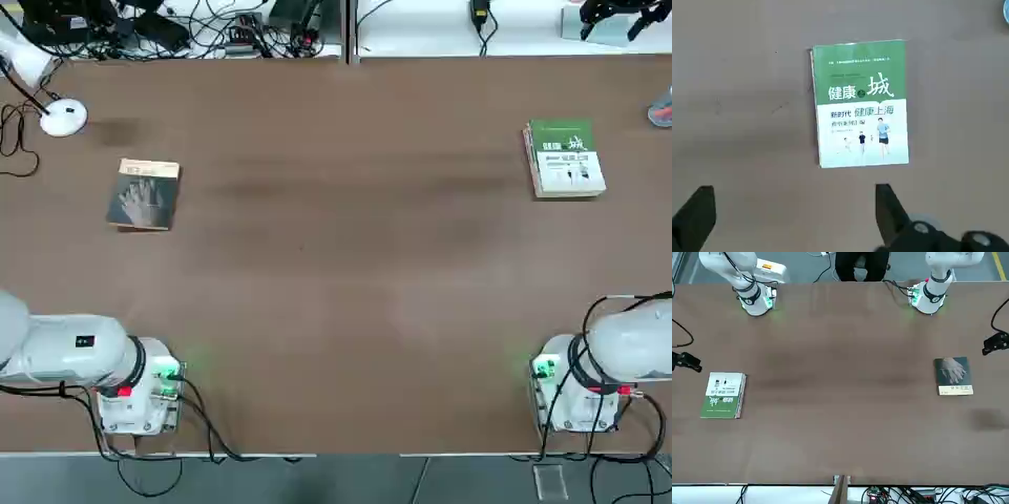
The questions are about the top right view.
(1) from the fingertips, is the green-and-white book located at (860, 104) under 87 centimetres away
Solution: Yes.
